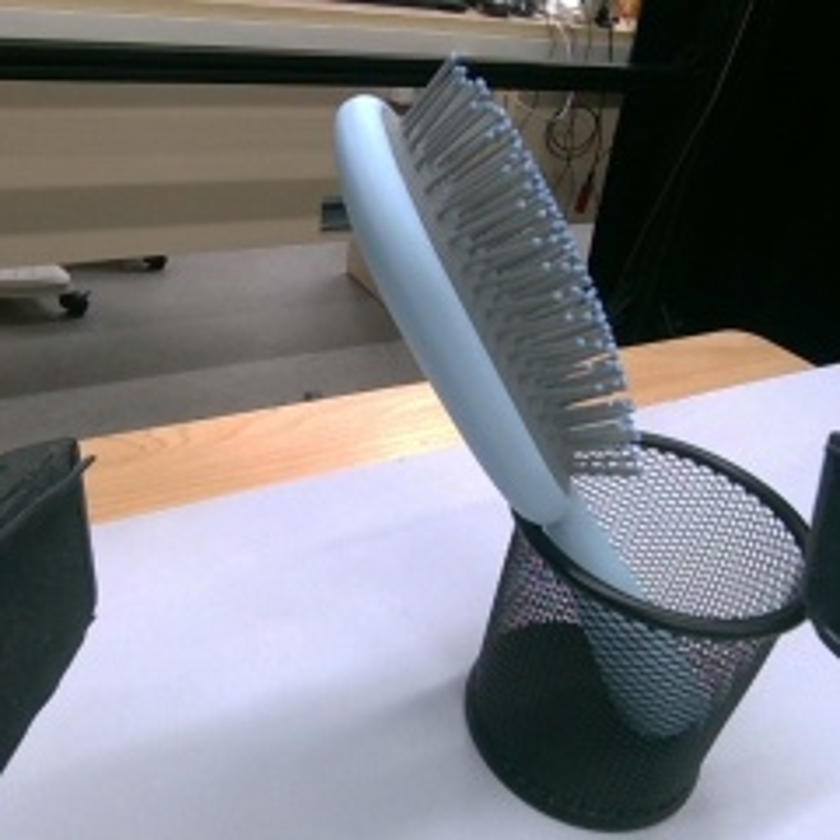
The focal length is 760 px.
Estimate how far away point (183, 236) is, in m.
1.387
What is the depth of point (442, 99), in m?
0.158
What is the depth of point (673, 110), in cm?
130.2
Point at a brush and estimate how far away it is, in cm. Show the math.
Pixel: (467, 243)
Edges: (431, 380), (597, 297)
Apparent span = √((597 - 431)² + (380 - 297)²) = 186 px
Physical span ≈ 4.0 cm
Distance from the camera = focal length × physical span / apparent span = 760 × 4.0 / 186 = 16.3 cm
